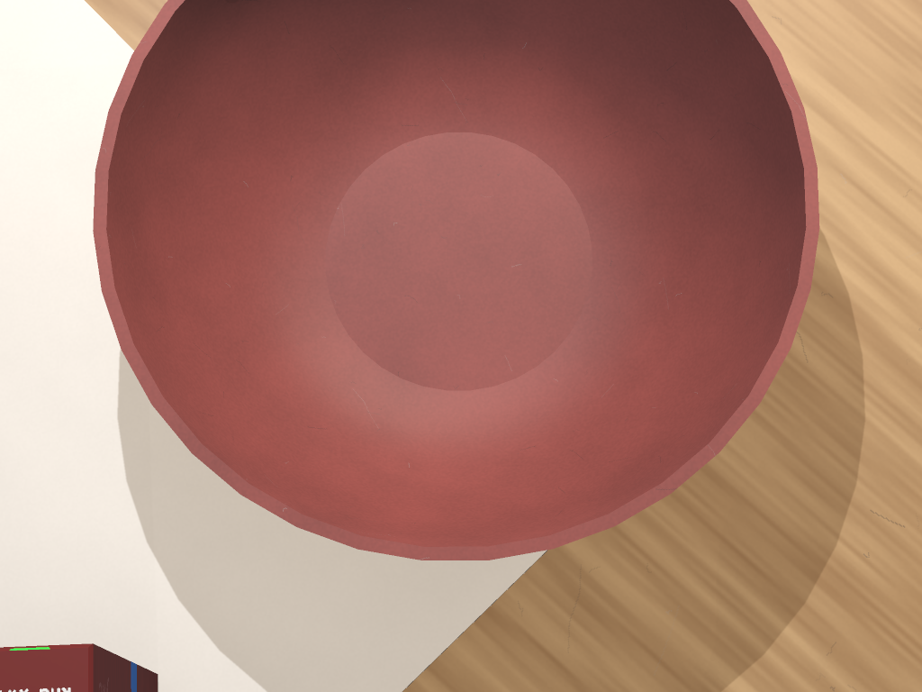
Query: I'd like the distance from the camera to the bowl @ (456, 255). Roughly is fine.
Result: 530 mm.
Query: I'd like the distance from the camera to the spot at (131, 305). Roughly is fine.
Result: 480 mm.
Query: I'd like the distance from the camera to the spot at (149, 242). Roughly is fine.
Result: 497 mm.
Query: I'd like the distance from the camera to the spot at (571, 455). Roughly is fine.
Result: 504 mm.
